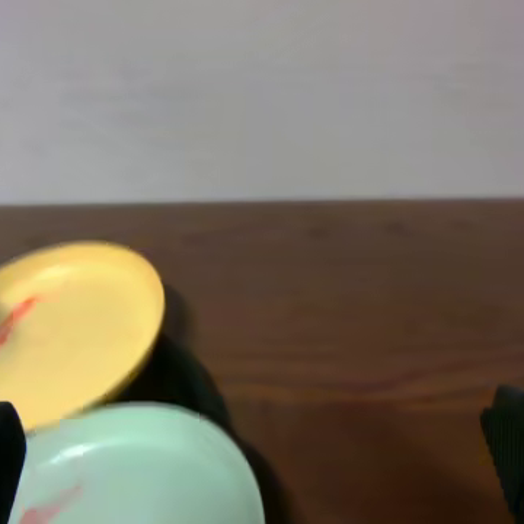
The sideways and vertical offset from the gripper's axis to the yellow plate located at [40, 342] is 15.3 cm to the left and 13.2 cm down.
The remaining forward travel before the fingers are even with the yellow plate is 22.3 cm.
